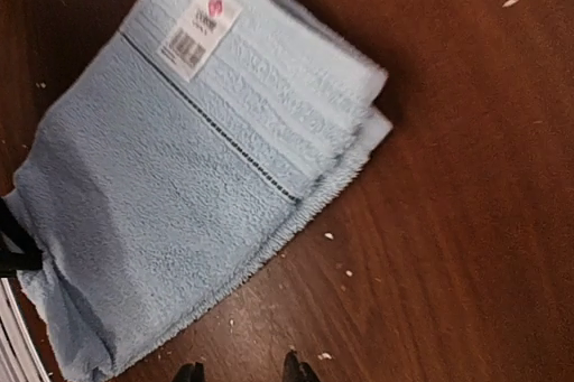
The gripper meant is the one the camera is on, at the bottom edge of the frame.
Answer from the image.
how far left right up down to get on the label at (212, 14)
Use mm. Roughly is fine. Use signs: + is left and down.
16, -90
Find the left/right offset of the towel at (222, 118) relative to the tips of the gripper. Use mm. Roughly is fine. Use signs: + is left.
10
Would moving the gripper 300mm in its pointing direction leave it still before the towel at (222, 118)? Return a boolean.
False
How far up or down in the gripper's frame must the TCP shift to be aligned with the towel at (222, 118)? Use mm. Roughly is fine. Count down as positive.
-37
